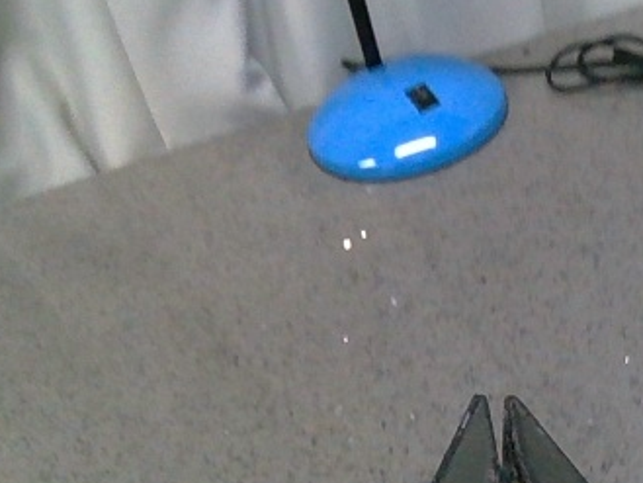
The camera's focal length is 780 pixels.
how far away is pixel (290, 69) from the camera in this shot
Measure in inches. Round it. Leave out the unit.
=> 23
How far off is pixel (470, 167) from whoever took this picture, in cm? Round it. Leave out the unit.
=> 47
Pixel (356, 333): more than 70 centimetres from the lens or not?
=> no
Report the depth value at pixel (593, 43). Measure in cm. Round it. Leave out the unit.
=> 52
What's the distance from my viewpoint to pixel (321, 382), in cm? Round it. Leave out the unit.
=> 37
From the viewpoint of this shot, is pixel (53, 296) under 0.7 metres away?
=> yes
